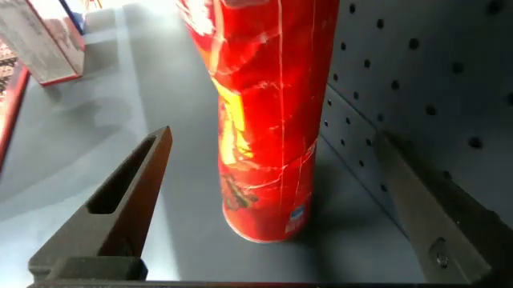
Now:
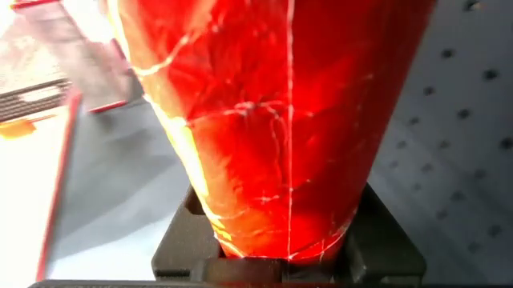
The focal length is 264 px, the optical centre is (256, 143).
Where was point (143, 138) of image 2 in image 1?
[92, 108]
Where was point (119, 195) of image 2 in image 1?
[63, 160]
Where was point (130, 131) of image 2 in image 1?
[79, 102]
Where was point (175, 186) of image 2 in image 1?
[120, 151]
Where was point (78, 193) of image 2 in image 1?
[19, 159]
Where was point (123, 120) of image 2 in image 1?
[73, 92]
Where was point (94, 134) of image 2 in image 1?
[42, 104]
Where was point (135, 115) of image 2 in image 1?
[85, 88]
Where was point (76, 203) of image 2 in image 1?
[17, 169]
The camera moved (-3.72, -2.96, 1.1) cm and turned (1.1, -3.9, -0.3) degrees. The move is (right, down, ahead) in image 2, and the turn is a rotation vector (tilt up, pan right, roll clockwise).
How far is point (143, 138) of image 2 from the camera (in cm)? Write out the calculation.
In image 1: (92, 108)
Lens distortion: small
Corrected for the turn = (92, 108) rotated by (-1.1, 3.9, 0.3) degrees = (116, 114)
Disparity in x = 116 - 143 = -27 px
Pixels from centre = 116 - 256 = -140 px
Depth = (focal length * move right - pixels from centre * move ahead) / disparity = (264 * (-3.72) - (-140) * 1.1) / (-27) = (-982.08 - (-154)) / (-27) = -828.08 / (-27) = 30.7 cm
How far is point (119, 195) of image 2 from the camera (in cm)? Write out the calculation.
In image 1: (63, 160)
Lens distortion: small
Corrected for the turn = (63, 160) rotated by (-1.1, 3.9, 0.3) degrees = (89, 163)
Disparity in y = 163 - 195 = -32 px
Pixels from centre = 163 - 143 = 20 px
Depth = (focal length * move down - pixels from centre * move ahead) / disparity = (264 * (-2.96) - 20 * 1.1) / (-32) = (-781.44 - 22) / (-32) = -803.44 / (-32) = 25.1 cm
